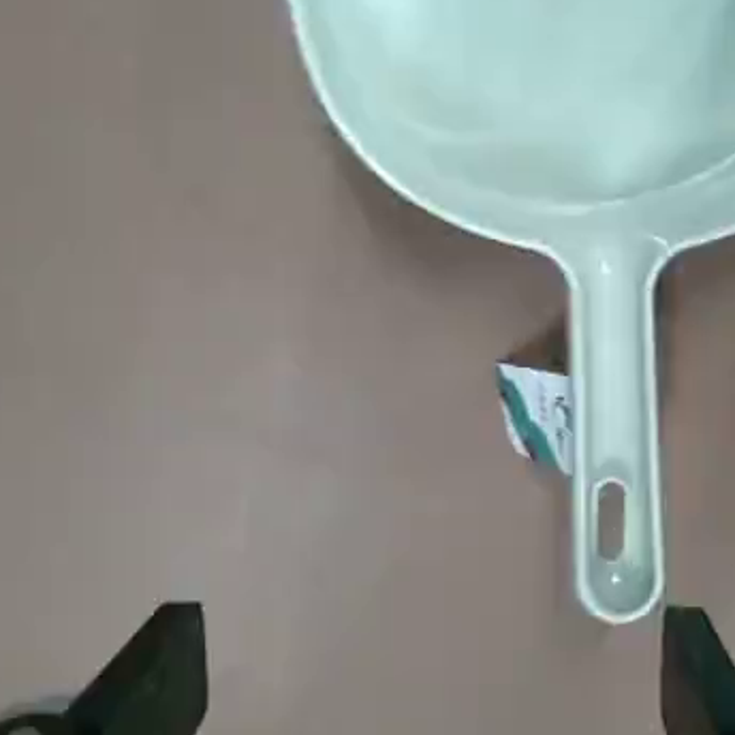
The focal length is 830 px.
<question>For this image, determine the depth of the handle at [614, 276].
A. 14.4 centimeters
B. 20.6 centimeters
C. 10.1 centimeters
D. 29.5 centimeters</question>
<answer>D.</answer>
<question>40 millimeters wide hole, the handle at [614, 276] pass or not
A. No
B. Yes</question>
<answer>B.</answer>
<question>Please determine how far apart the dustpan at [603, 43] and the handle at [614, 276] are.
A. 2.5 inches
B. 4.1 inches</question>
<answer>B.</answer>
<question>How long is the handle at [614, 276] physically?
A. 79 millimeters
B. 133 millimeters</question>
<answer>B.</answer>
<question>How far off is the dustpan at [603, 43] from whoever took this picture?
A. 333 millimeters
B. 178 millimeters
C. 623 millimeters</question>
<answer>A.</answer>
